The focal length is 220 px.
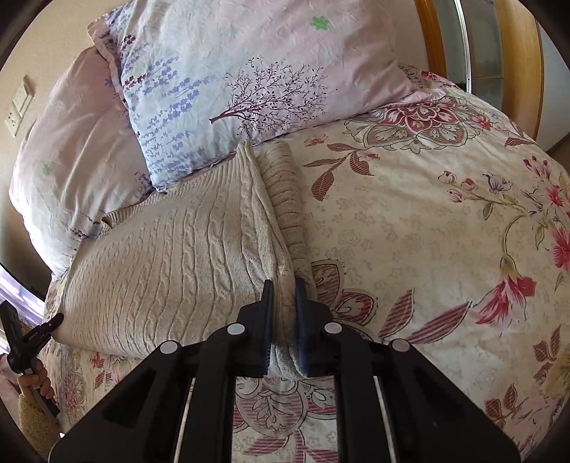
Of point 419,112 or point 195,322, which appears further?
point 419,112

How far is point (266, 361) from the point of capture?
0.065 m

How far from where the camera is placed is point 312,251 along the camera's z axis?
149mm

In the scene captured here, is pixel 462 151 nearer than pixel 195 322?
No

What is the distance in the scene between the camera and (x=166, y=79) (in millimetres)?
202

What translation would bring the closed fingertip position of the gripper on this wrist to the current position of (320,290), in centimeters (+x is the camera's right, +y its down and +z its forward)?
(2.1, 0.0, 0.1)

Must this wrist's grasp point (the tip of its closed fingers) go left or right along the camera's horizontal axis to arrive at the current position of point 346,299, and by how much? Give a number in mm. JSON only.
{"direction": "right", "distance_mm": 35}

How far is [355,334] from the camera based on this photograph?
0.233ft

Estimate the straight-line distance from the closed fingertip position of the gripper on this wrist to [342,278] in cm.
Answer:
3.5

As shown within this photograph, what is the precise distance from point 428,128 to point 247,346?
0.834 feet

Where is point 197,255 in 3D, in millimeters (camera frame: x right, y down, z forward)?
(-66, 18, 157)

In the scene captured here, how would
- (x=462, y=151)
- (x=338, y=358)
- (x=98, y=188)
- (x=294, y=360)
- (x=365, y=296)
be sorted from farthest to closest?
(x=98, y=188) > (x=462, y=151) > (x=365, y=296) > (x=294, y=360) > (x=338, y=358)

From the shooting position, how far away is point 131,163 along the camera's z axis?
0.931 ft

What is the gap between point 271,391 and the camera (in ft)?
0.329

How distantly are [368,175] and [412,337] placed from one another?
13.1 centimetres

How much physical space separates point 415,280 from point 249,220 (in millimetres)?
117

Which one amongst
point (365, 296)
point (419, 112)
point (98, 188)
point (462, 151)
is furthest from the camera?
point (98, 188)

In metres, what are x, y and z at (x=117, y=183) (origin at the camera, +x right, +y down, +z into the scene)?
(-0.279, -0.079, 0.282)

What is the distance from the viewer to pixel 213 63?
0.620 ft

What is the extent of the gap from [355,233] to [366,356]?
0.311 feet

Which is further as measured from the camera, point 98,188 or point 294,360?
point 98,188

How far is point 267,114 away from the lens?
0.731 feet

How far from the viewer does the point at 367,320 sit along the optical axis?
0.352 ft

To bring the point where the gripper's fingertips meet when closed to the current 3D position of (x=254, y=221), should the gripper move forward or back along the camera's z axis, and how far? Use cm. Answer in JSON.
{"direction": "forward", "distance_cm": 2.4}

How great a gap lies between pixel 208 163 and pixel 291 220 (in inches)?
7.21

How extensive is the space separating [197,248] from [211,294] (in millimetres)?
42

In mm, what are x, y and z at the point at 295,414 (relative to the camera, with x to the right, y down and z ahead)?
(6, 98, 88)
